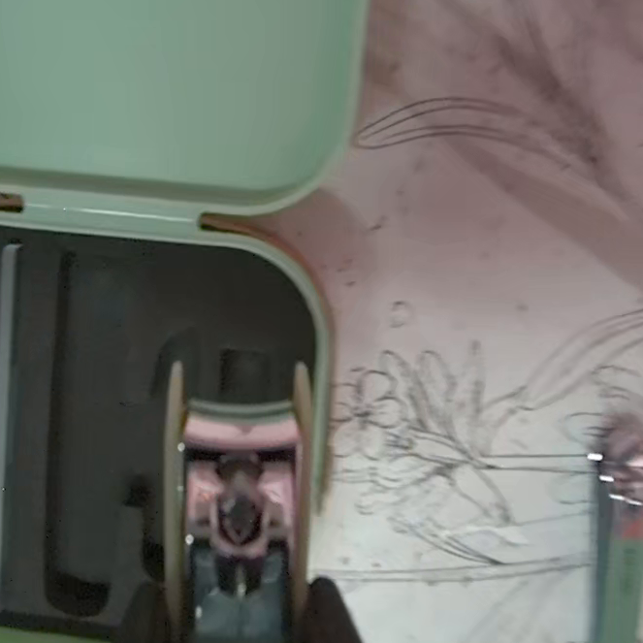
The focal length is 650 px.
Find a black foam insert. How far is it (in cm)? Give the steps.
Location: (123, 306)
Opposite edges: (89, 635), (125, 239)
Apparent size = √((125 − 89)² + (635 − 239)²) = 398 px
True size ≈ 9.7 cm
Depth = focal length × true size ÷ apparent size = 650 × 9.7 ÷ 398 = 15.8 cm
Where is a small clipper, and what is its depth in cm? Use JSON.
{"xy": [627, 465], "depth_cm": 16.7}
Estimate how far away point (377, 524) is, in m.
0.174
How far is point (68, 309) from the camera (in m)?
0.161
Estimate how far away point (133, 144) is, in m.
0.155
